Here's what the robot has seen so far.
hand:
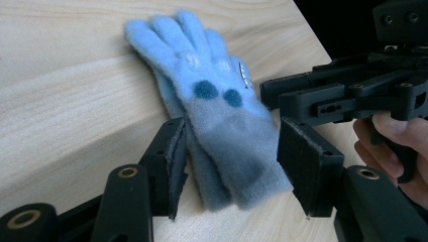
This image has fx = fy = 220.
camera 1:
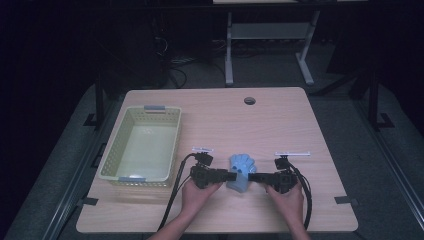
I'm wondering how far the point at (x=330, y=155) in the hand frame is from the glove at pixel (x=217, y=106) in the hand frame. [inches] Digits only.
2.7
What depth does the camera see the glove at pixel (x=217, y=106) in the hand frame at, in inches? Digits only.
4.9
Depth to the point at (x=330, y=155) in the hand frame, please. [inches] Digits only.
2.7
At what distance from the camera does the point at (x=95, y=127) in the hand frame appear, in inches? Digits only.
4.0
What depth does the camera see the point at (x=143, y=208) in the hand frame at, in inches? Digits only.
2.0
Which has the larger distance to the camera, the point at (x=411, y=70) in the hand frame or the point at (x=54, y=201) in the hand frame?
point at (x=411, y=70) in the hand frame
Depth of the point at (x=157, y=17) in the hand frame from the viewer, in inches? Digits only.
5.6
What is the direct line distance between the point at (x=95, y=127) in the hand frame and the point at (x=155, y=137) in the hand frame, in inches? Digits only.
1.6
